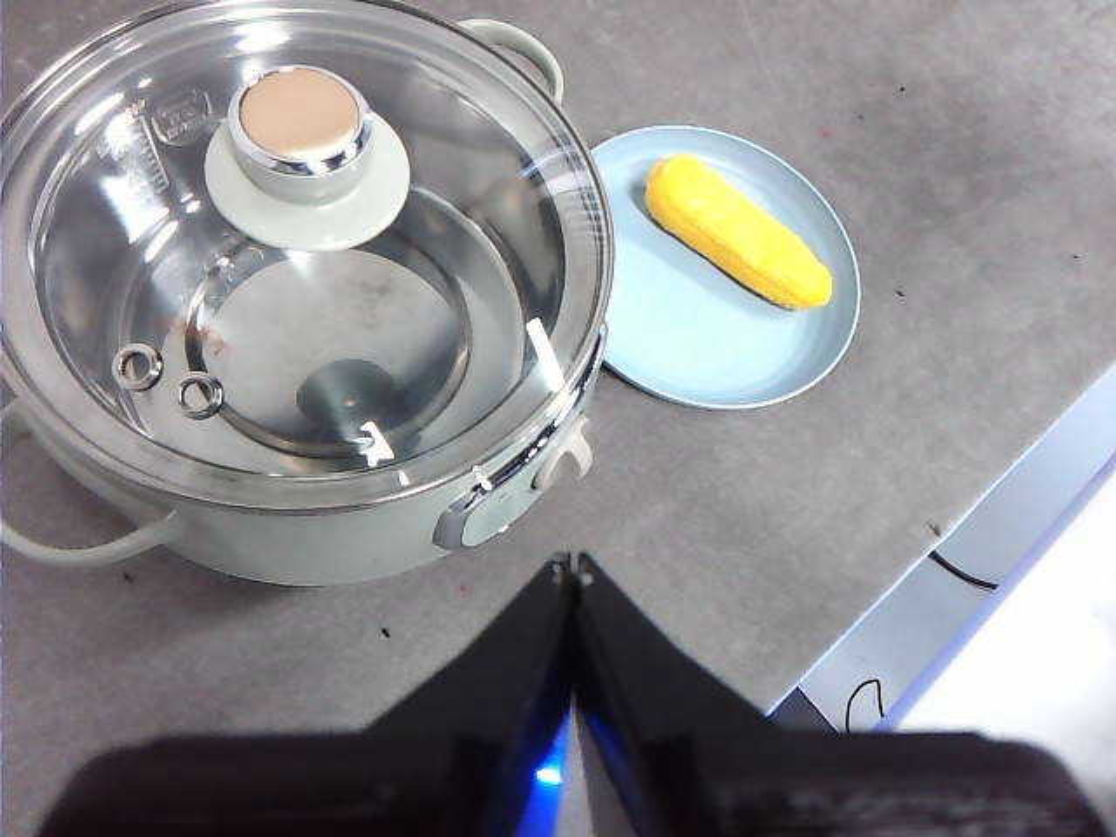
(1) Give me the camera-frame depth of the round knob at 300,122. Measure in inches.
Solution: about 10.5 in
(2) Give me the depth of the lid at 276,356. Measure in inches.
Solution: about 14.9 in
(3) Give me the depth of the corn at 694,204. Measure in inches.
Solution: about 18.9 in
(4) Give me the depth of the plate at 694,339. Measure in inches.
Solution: about 18.9 in
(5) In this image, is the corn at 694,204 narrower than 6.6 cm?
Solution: yes
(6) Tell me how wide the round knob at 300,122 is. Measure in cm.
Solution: about 4.6 cm
